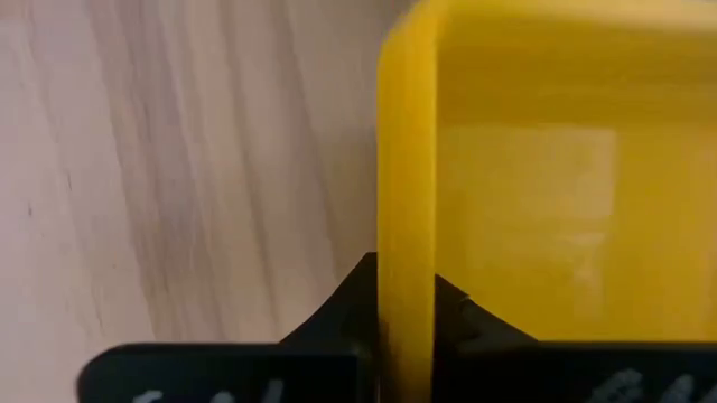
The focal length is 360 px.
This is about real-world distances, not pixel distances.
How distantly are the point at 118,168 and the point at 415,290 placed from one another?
0.143 m

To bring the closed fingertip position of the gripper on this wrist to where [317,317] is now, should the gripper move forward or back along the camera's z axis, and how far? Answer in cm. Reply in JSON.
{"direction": "back", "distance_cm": 4.3}

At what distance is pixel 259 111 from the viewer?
0.542 ft

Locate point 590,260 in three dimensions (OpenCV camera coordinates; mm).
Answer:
(99, 24, 151)

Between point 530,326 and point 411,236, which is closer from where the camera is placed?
point 411,236

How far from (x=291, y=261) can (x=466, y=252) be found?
80 mm

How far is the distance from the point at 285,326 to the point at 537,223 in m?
0.121

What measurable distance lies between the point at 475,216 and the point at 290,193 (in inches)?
3.26

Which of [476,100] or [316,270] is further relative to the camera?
[316,270]

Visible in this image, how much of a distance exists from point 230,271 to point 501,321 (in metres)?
0.131

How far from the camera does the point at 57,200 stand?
149mm

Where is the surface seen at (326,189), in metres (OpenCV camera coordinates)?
(-0.014, -0.006, 0.172)

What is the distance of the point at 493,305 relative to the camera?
0.147 meters

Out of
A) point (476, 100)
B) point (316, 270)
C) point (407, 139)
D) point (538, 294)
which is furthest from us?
point (316, 270)

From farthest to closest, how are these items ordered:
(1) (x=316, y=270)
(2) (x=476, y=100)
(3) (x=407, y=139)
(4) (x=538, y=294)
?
(1) (x=316, y=270)
(4) (x=538, y=294)
(2) (x=476, y=100)
(3) (x=407, y=139)

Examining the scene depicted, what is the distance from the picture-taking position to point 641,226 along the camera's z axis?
152mm

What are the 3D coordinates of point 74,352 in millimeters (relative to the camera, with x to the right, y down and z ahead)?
(-119, 63, 152)

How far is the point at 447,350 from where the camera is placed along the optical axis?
0.204 feet

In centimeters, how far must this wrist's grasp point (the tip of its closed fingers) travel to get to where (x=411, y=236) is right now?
4.0

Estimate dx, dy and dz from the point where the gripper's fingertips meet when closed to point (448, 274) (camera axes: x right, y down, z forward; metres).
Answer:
(0.026, 0.010, 0.034)

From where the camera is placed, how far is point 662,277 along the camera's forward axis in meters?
0.156

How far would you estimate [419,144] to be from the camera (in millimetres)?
69

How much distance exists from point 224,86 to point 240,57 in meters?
0.015

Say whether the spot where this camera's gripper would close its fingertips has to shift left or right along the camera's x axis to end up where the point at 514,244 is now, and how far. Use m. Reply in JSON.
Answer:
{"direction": "right", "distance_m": 0.053}

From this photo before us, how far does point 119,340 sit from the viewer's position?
6.13 inches

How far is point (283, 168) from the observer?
0.169 m

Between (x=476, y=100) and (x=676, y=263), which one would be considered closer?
(x=476, y=100)
